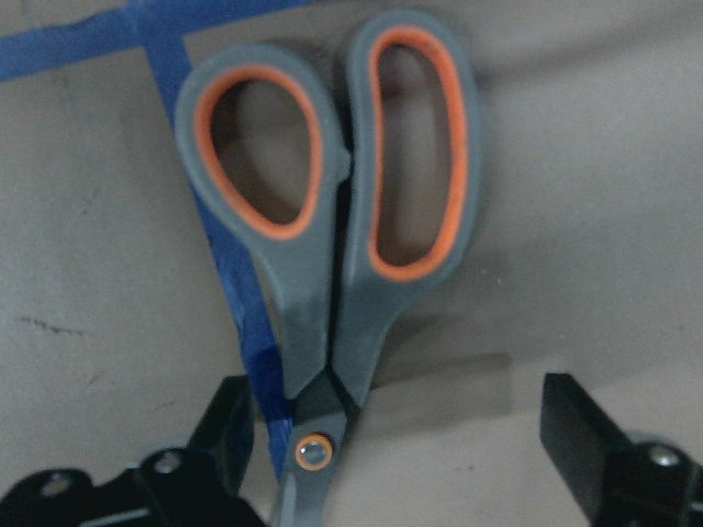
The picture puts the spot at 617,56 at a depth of 0.146 metres.
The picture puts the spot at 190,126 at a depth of 0.131 metres.
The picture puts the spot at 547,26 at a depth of 0.142 metres.
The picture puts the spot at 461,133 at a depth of 0.142 metres.
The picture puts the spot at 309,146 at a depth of 0.142 metres.
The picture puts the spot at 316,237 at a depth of 0.138 metres.
